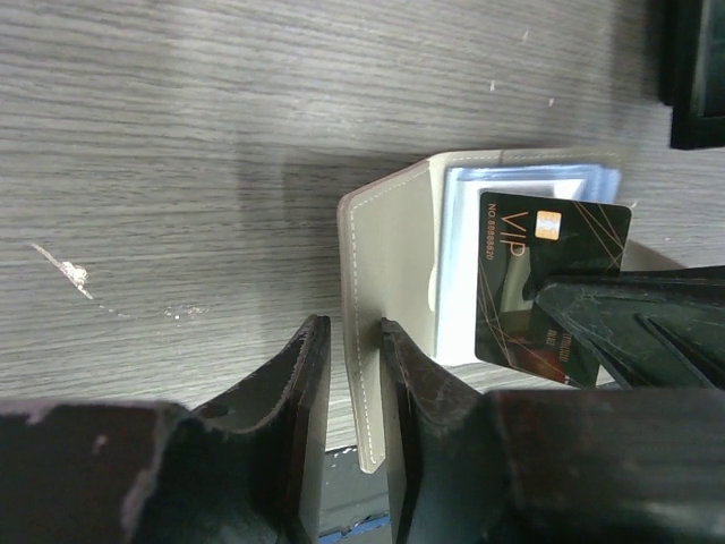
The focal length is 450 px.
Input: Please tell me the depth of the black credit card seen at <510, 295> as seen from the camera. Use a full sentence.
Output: The depth of the black credit card seen at <510, 295> is 7.4 inches.
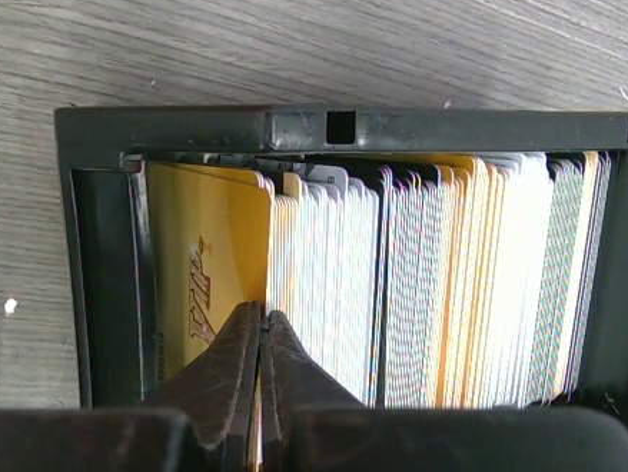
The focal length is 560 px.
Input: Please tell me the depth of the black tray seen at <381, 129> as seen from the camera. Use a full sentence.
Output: The depth of the black tray seen at <381, 129> is 5.7 inches.
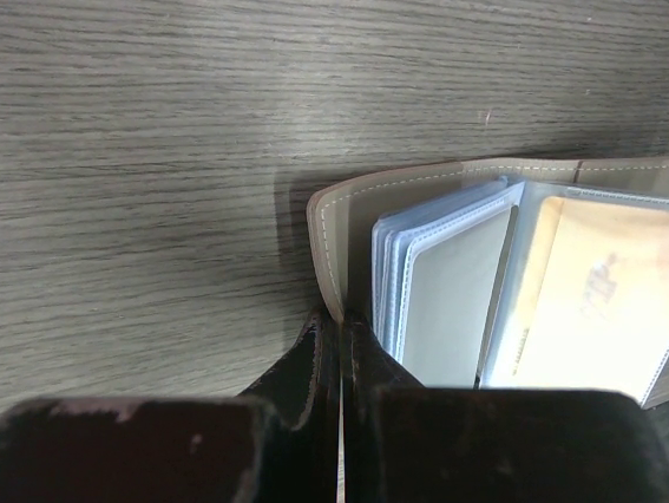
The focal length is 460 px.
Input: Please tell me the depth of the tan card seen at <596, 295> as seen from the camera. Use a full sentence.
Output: The depth of the tan card seen at <596, 295> is 6.2 inches.
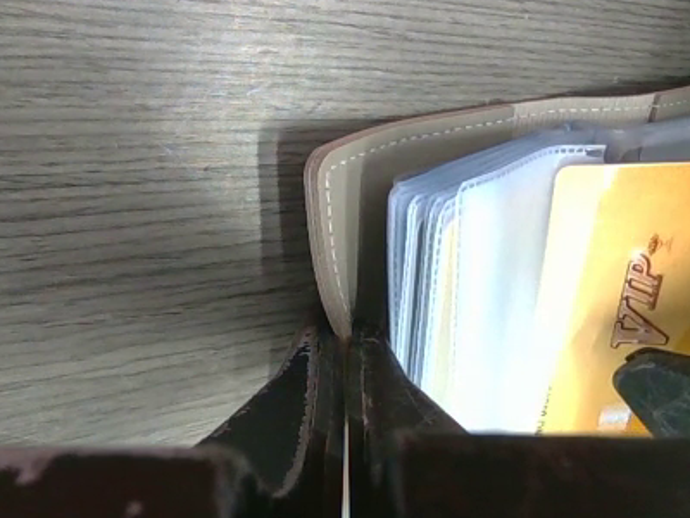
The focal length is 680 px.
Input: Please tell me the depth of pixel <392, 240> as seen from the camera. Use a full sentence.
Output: The depth of pixel <392, 240> is 5.1 inches.
